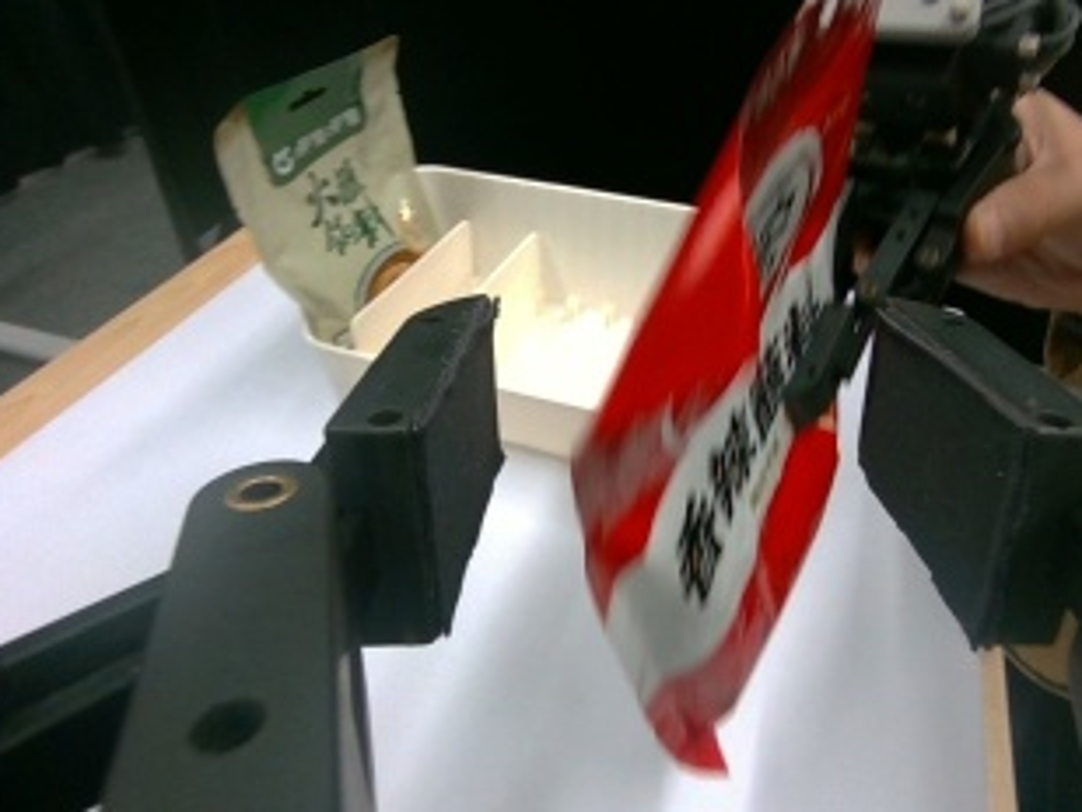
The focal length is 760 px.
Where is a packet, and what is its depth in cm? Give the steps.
Position in the image: (316, 162)
Edges: (297, 78), (383, 289)
Apparent size = sqrt((383 - 297)^2 + (289 - 78)^2) = 228 px
True size: about 12.0 cm
Distance = focal length * true size / apparent size = 760 * 12.0 / 228 = 40.0 cm
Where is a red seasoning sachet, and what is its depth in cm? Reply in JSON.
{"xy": [702, 481], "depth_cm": 19.7}
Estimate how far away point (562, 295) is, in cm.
50.4
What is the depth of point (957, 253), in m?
0.266
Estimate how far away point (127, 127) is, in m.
2.292
